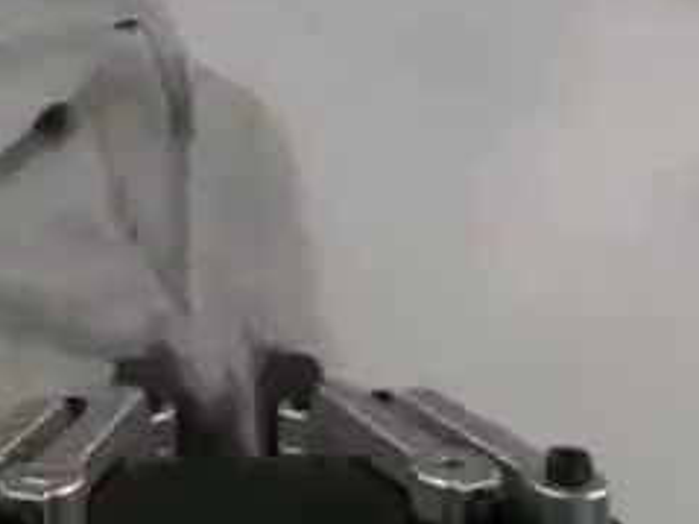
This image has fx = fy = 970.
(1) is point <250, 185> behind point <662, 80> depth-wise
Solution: no
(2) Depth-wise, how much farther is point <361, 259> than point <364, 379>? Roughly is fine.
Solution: approximately 0.04 metres
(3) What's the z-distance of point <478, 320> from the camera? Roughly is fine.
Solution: approximately 0.32 metres
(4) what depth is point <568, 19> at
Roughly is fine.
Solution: approximately 0.57 metres
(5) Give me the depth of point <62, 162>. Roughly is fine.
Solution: approximately 0.30 metres
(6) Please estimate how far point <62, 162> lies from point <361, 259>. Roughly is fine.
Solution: approximately 0.10 metres
